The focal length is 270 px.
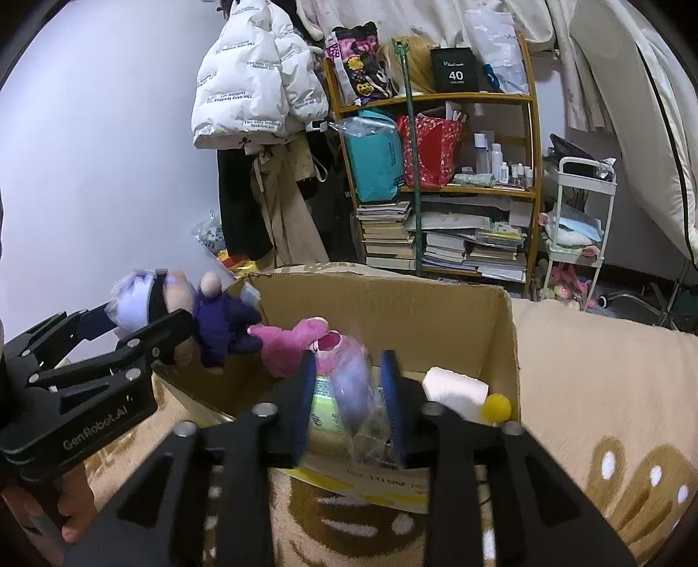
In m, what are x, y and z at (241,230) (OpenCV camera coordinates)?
(-0.411, -0.229, 0.964)

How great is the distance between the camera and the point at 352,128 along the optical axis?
2.578 feet

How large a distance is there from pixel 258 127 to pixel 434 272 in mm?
812

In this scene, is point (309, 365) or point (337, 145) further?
point (337, 145)

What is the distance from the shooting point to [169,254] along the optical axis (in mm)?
959

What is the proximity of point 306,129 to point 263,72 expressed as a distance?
27.7cm

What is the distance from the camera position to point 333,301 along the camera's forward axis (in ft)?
0.791

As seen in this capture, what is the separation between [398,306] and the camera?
0.719 feet

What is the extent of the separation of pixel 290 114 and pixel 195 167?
0.527 meters

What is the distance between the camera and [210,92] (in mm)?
544

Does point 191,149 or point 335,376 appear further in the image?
point 191,149

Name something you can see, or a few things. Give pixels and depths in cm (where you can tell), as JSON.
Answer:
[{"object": "yellow pompom", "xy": [497, 408], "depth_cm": 10.7}, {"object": "pink plush", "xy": [301, 339], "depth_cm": 23.3}, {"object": "white roll", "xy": [453, 387], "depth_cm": 17.4}, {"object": "beige patterned blanket", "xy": [588, 392]}, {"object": "box", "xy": [392, 305], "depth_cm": 22.1}]

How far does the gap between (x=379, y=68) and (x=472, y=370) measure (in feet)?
3.227

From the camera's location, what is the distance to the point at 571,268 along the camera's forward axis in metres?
0.829

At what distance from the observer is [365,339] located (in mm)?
252

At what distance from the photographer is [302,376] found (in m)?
0.100

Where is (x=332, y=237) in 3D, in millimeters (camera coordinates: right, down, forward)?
(-66, -221, 1124)

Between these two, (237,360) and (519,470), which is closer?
(519,470)
